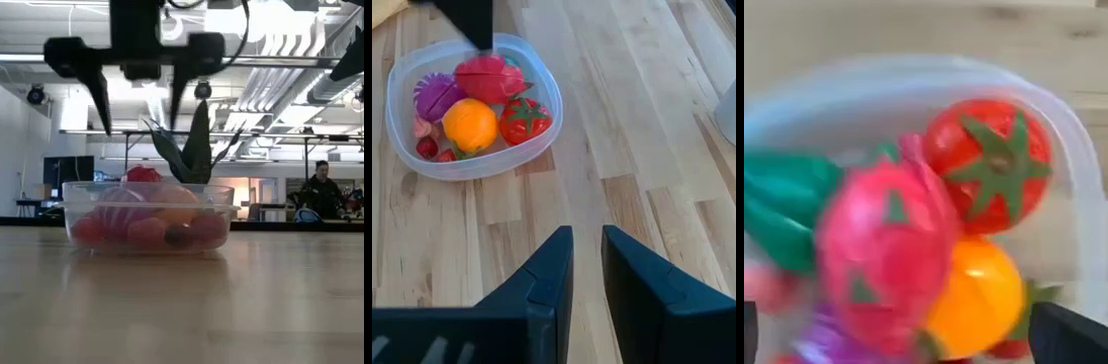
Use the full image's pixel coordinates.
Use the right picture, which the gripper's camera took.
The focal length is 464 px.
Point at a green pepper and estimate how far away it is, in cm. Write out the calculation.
Position in the image: (776, 200)
Edge pixels: (759, 246), (790, 153)
Size in the image = √((790 - 759)² + (246 - 153)²) = 98 px
Physical size ≈ 4.0 cm
Depth = focal length · physical size / size in the image = 464 · 4.0 / 98 = 18.9 cm
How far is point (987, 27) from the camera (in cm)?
20.8
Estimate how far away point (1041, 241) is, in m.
0.241
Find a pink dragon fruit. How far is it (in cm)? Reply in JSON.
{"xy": [884, 256], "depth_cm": 15.4}
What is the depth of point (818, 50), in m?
0.205
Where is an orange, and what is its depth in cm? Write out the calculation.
Position in the image: (974, 299)
Edge pixels: (959, 358), (1003, 251)
Size in the image = √((1003 - 959)² + (358 - 251)²) = 116 px
Physical size ≈ 4.9 cm
Depth = focal length · physical size / size in the image = 464 · 4.9 / 116 = 19.6 cm
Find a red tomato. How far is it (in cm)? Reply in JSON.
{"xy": [987, 164], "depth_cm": 17.1}
